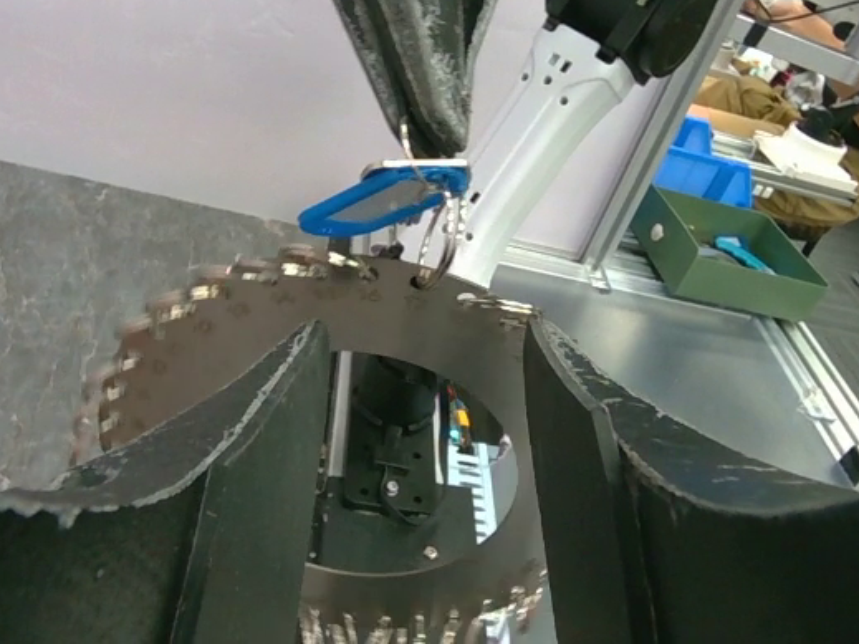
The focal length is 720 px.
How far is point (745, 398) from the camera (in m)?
0.752
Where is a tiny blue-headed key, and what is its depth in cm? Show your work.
Position in the image: (401, 187)
Endpoints: (373, 164), (393, 224)
Apparent size = sqrt((393 - 373)^2 + (224 - 164)^2) = 63 px
Actual size ≈ 1.4 cm
Depth = focal length * actual size / apparent size = 720 * 1.4 / 63 = 16.0 cm
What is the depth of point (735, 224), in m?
1.012
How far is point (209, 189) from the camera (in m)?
0.813
